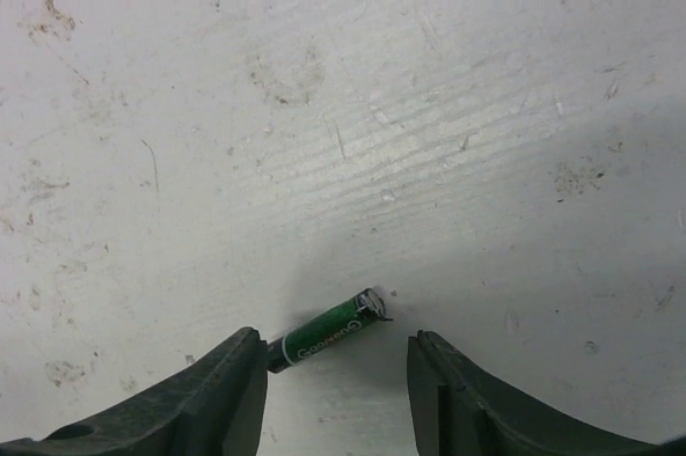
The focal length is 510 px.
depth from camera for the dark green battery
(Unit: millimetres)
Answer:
Looks like 146 mm.
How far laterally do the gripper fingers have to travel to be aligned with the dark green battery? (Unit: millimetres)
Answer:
I'd say 7 mm right.
